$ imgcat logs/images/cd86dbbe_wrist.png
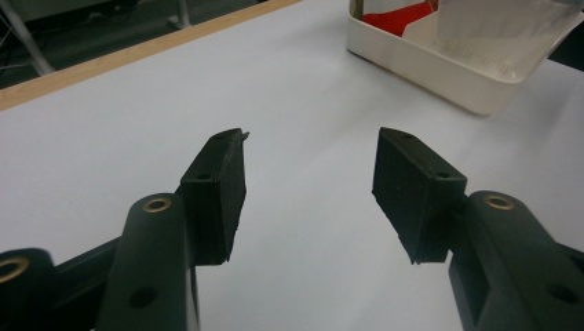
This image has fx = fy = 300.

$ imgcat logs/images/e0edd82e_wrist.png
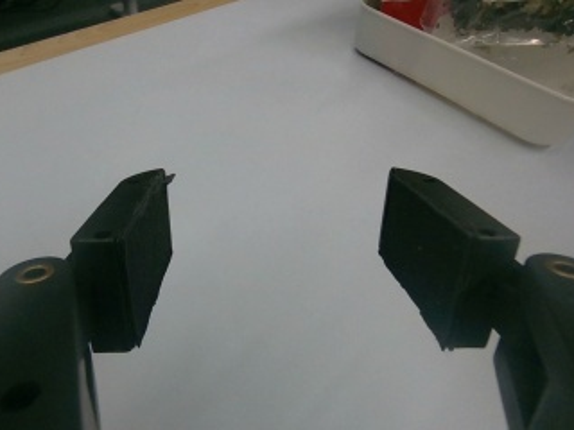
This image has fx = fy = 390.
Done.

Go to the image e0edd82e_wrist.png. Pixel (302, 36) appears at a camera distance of 0.427 m.
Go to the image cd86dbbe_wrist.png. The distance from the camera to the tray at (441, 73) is 0.339 m.
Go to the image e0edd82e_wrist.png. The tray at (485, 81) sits 0.338 m from the camera.
